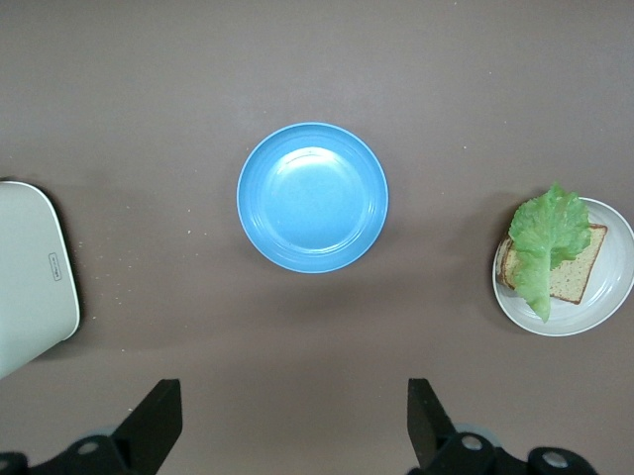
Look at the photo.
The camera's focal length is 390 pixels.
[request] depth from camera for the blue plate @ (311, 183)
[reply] 51.6 cm
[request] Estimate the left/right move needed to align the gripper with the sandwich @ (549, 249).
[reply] right by 28.8 cm
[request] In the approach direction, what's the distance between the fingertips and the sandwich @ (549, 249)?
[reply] 30.2 cm
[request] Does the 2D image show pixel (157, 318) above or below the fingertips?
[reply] above
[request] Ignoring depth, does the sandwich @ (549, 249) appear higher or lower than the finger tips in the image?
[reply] higher
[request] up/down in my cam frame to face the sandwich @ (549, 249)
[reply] up
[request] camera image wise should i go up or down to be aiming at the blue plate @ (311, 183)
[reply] up
